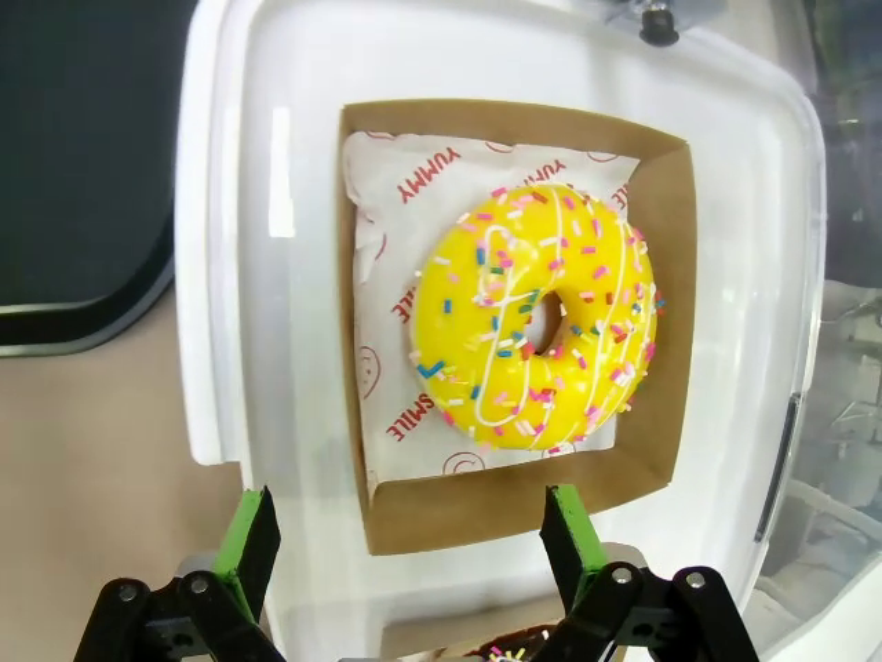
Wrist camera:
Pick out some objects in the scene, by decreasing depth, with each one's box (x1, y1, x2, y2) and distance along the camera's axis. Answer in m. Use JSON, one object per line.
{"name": "brown cardboard tray", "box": [338, 99, 696, 554], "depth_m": 0.176}
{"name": "yellow donut", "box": [411, 185, 656, 450], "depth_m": 0.145}
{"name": "white plastic bin", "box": [176, 0, 825, 662], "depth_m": 0.140}

